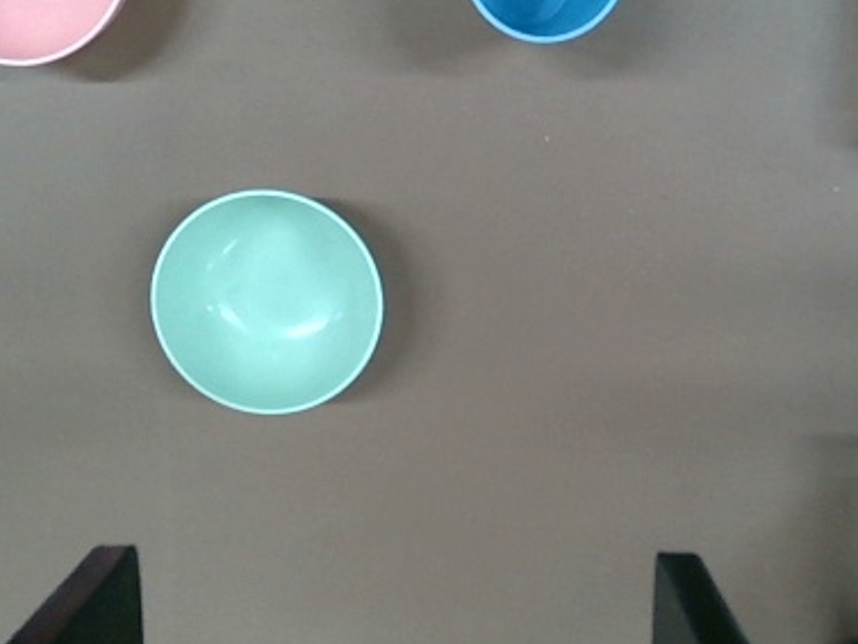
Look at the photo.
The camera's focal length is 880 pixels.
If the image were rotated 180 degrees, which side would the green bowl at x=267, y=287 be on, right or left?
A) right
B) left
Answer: A) right
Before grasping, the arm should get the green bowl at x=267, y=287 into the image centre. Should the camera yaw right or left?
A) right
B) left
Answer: B) left
